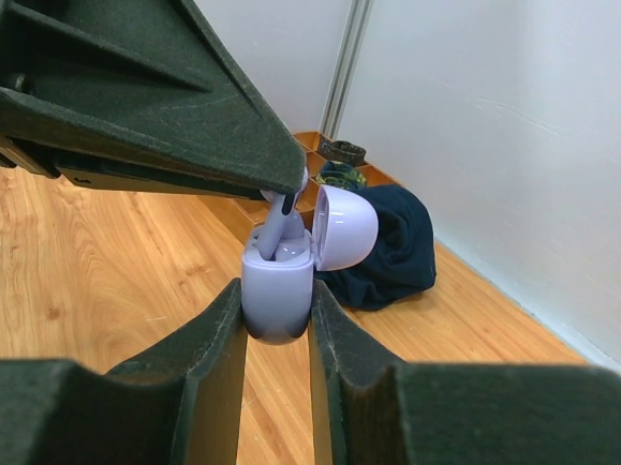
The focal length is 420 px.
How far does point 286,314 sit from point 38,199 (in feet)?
2.015

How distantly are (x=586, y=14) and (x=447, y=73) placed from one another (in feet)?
0.693

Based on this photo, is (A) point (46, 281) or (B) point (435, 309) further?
(B) point (435, 309)

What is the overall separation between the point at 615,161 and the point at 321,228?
57.1 centimetres

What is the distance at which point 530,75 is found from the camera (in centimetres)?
60.4

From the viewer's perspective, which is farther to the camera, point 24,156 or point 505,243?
point 505,243

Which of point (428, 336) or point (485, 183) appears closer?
point (428, 336)

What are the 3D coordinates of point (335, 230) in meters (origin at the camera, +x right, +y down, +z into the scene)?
(0.006, 0.000, 0.111)

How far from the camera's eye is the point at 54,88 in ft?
0.327

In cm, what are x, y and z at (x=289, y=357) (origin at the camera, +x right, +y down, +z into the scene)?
(-2.4, 13.8, 45.8)

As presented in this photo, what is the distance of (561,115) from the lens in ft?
1.900

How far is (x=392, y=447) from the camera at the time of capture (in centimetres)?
3.9

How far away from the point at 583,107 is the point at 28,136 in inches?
25.22

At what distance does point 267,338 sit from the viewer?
0.117 m

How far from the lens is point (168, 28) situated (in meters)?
0.112

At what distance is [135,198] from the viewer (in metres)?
0.644

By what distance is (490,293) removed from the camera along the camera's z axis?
2.135 ft

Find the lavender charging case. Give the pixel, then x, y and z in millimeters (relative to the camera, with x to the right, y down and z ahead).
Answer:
(276, 294), at (-9, 16, 109)
